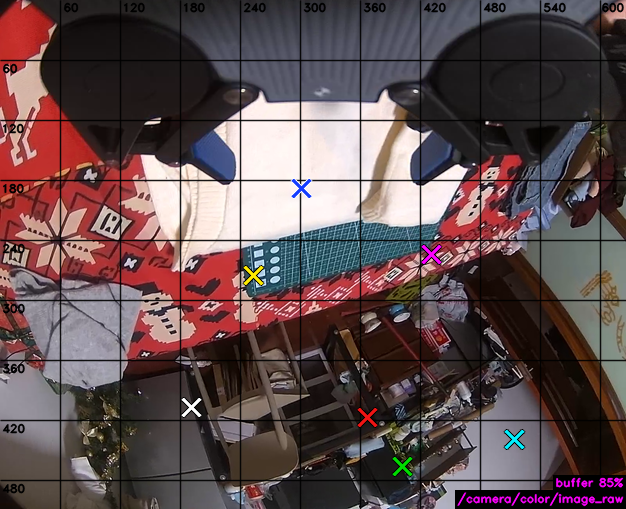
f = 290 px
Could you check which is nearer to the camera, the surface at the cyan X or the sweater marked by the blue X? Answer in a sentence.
Pretty sure it's the sweater marked by the blue X.

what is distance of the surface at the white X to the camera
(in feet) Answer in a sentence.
Its depth is about 4.4ft.

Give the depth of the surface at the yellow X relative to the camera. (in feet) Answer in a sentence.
I'd estimate 1.1ft.

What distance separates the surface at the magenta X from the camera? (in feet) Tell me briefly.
1.7ft.

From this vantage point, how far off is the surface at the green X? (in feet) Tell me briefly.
Around 4.8ft.

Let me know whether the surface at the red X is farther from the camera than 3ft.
Yes.

